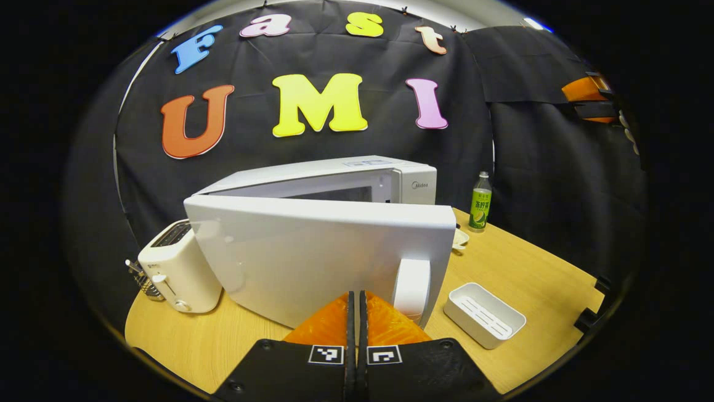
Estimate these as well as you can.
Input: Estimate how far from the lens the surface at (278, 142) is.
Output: It's 0.617 m away.
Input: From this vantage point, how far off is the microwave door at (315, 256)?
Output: That's 0.146 m.
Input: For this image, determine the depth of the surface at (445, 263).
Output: Maybe 0.124 m.
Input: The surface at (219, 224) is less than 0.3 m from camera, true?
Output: Yep.
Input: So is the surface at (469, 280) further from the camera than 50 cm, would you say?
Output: Nope.
